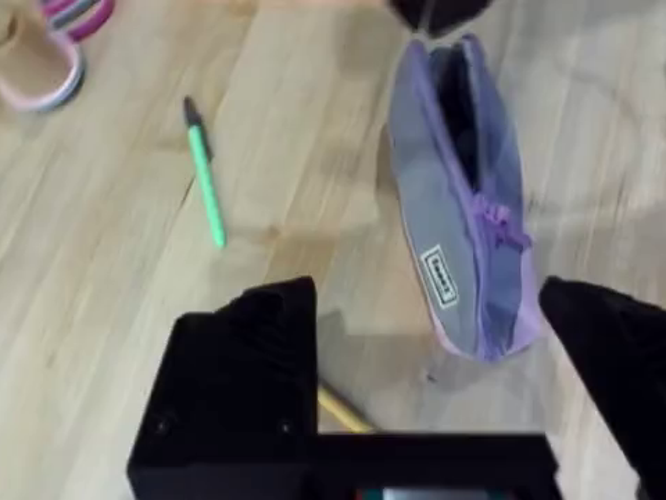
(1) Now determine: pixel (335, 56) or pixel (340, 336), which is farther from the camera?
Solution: Pixel (335, 56)
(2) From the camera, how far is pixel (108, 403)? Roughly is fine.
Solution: About 0.38 metres
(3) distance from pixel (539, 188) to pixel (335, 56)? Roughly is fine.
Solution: About 0.21 metres
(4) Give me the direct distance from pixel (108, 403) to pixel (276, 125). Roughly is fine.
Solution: About 0.26 metres
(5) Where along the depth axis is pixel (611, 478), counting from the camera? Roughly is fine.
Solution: About 0.34 metres
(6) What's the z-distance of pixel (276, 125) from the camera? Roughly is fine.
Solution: About 0.44 metres
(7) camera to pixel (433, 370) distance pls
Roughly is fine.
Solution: About 0.37 metres
